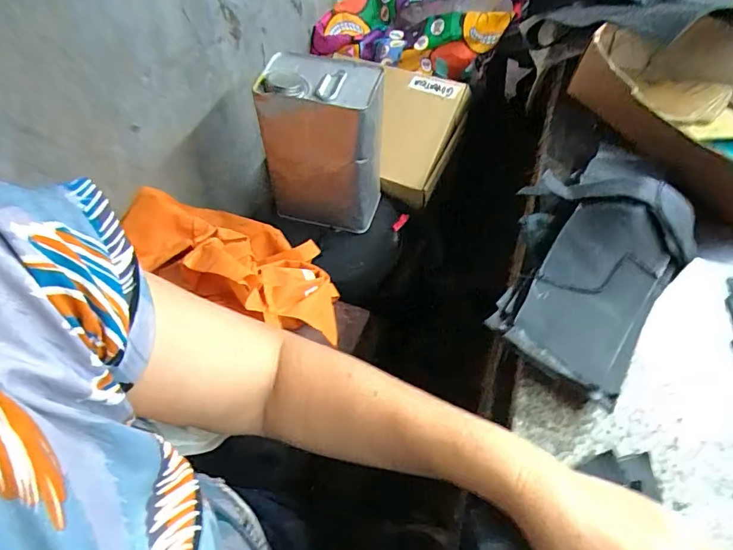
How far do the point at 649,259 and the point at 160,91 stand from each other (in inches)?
22.98

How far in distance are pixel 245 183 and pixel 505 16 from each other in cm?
58.5

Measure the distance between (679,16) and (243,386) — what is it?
25.89 inches

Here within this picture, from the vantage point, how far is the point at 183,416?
0.315 metres

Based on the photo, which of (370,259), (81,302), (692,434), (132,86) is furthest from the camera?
(370,259)

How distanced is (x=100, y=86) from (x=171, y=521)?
1.540ft

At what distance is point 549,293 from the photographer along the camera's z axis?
38.5cm

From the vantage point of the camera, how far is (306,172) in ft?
2.203

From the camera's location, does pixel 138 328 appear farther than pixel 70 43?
No

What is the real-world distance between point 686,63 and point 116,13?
0.711m

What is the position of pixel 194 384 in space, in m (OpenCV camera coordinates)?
(-0.112, 0.071, 0.303)

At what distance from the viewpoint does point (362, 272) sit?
2.374 ft

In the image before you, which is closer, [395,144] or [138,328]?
[138,328]

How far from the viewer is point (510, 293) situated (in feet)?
1.314

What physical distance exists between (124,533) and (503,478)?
213mm

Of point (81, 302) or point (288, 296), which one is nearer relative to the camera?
point (81, 302)

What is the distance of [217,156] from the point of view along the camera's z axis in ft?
2.497

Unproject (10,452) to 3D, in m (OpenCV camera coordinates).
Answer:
(-0.140, 0.070, 0.184)

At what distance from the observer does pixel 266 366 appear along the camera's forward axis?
346 millimetres

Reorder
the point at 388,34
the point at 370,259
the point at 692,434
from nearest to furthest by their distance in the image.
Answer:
the point at 692,434
the point at 370,259
the point at 388,34

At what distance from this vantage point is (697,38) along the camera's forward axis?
1.949ft

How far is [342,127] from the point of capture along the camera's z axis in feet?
1.952

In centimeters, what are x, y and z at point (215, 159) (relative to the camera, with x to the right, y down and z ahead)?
(-24.6, -18.7, 75.7)
